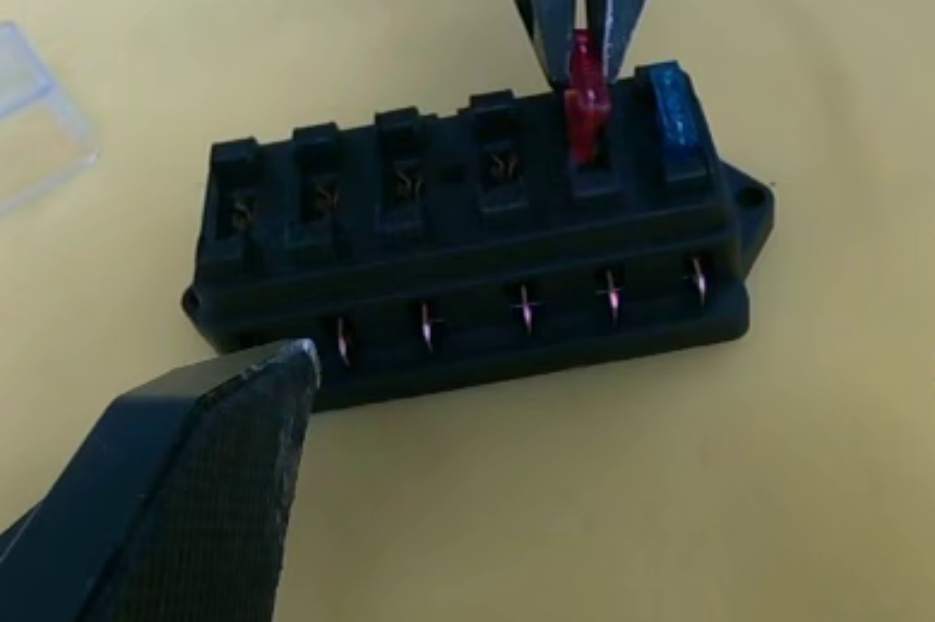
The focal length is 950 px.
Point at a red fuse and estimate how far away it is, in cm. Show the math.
Pixel: (585, 118)
Edges: (586, 30), (586, 164)
Size in pixels = 164 - 30 = 134 px
Real size ≈ 2.1 cm
Distance = focal length * real size / size in pixels = 950 * 2.1 / 134 = 14.9 cm
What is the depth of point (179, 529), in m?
0.07
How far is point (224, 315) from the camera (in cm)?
15.3
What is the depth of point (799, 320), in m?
0.17
